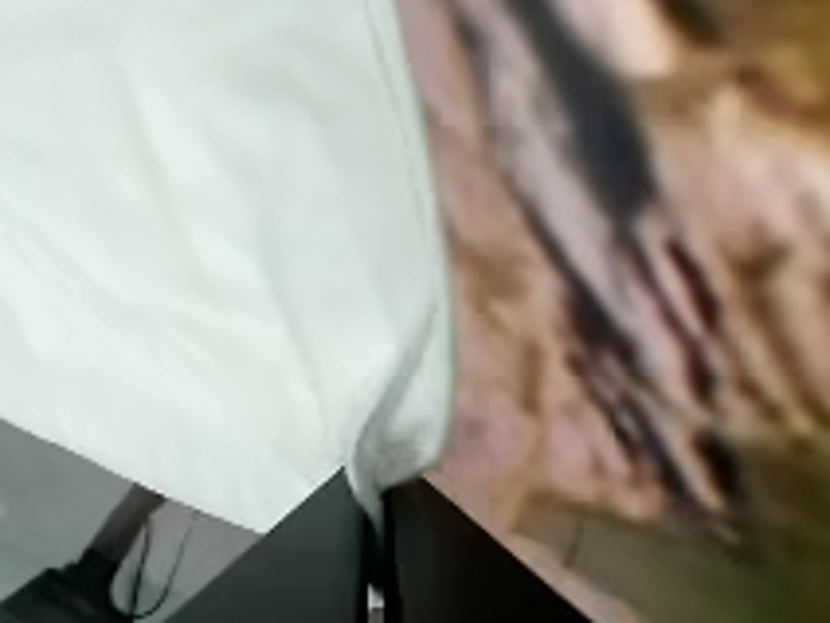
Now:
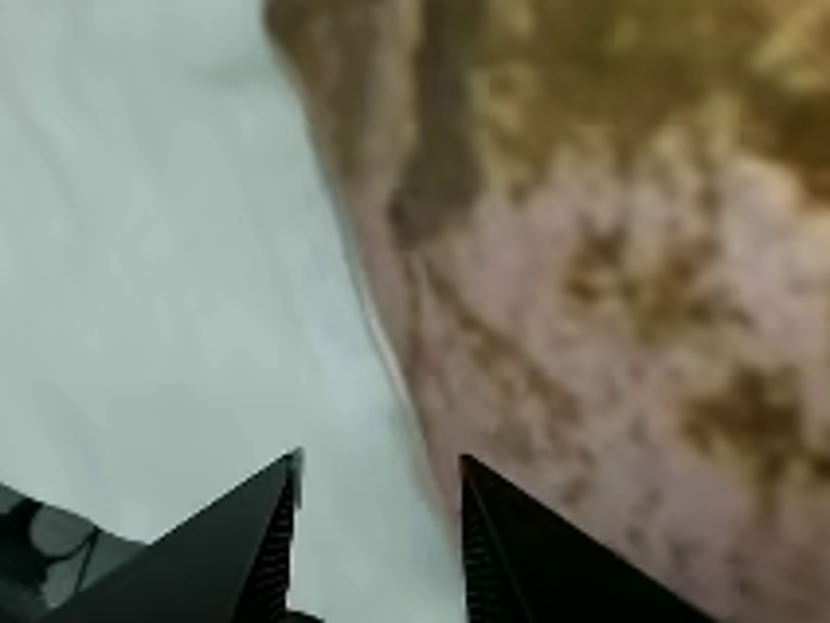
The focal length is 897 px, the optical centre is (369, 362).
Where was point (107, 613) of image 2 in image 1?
on the gripper
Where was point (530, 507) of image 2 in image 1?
on the gripper
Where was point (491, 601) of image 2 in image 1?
on the gripper
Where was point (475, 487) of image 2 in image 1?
on the gripper
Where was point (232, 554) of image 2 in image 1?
on the gripper
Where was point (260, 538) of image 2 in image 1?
on the gripper
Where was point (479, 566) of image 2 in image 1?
on the gripper
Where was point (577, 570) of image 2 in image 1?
on the gripper
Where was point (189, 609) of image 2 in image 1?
on the gripper
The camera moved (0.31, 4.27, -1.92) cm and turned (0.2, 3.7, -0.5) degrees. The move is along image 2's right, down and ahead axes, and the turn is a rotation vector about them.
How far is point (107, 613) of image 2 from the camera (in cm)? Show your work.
Same point in image 1: it moves with the camera, so can't triangulate
Estimated depth ≈ 12.7 cm
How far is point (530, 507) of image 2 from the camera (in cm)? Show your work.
Same point in image 1: it moves with the camera, so can't triangulate
Estimated depth ≈ 16.7 cm
